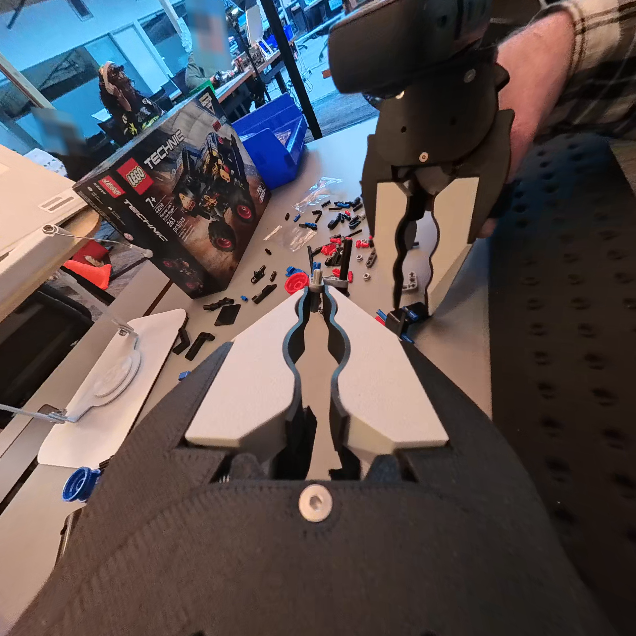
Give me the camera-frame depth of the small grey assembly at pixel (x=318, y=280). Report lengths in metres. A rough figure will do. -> 0.14 metres.
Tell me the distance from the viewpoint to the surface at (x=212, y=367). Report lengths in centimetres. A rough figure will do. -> 8 centimetres.
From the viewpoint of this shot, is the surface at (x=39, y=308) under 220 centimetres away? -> Yes.
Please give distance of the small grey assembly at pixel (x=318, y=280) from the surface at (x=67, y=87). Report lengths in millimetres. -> 7746 millimetres.
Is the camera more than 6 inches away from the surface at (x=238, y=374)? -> No.
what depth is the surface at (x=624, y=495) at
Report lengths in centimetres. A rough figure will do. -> 12 centimetres.
